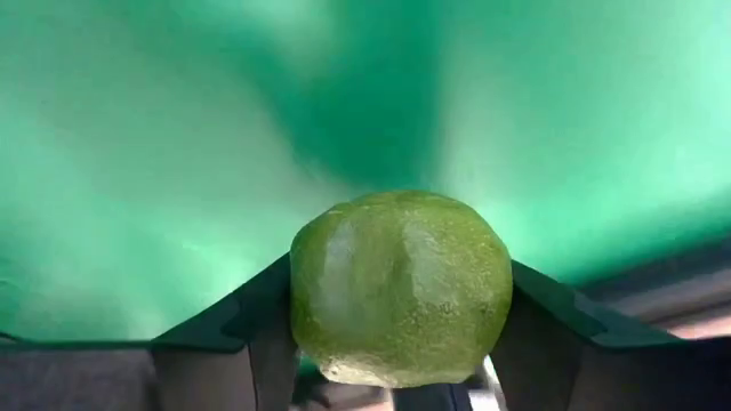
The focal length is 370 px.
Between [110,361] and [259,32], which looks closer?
[110,361]

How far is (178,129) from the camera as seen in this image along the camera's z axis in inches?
3.85

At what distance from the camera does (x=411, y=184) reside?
120mm

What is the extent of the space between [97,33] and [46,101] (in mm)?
25

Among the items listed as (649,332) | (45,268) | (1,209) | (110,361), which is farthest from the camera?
(45,268)

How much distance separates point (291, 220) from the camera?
12.7 cm

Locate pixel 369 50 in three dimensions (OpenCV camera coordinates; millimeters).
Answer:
(1, -37, 87)

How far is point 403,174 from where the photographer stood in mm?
116

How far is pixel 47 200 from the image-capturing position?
0.111 meters

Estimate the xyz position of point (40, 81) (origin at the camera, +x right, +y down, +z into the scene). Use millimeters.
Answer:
(-75, -29, 85)

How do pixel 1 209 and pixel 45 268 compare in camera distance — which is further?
pixel 45 268

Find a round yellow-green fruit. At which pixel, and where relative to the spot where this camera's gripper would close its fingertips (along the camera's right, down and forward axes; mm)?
[399, 289], offset (-4, -3, -38)

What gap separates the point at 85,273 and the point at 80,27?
0.335 ft

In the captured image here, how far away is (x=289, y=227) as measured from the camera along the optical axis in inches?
5.10

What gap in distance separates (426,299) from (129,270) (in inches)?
5.00

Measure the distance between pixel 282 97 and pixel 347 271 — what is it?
0.160 feet

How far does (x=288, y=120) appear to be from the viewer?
9.9 centimetres

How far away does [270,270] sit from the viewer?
0.287 ft
